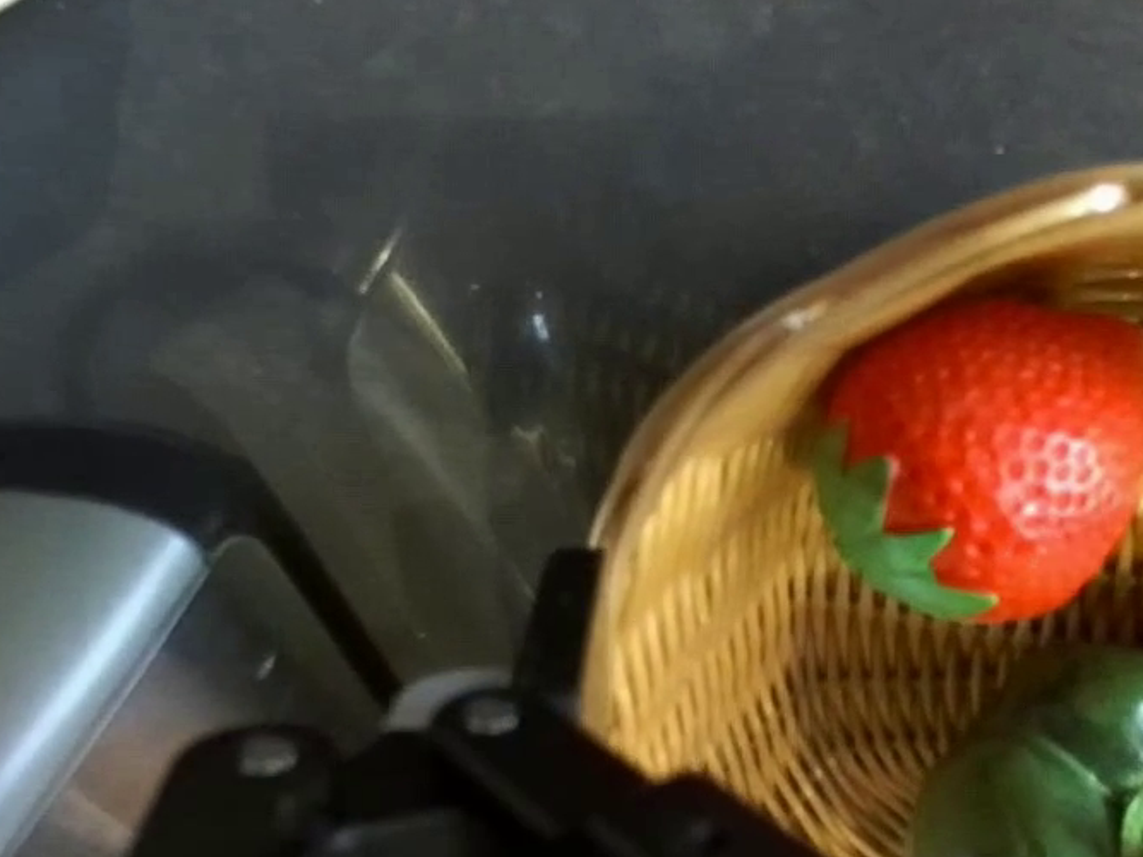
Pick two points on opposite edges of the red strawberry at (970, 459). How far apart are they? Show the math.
True span ≈ 4.4 cm
Edge pixels: (938, 618), (1005, 295)
Span in the image = √((1005 − 938)² + (618 − 295)²) = 330 px
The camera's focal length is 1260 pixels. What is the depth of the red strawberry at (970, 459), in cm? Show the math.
Distance = focal length × true span ÷ span in the image = 1260 × 4.4 ÷ 330 = 16.8 cm
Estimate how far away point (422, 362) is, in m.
0.216
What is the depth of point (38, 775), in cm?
16.8
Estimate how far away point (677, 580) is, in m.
0.176
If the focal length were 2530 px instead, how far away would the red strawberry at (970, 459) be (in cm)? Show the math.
Distance = focal length × true span ÷ span in the image = 2530 × 4.4 ÷ 330 = 33.7 cm
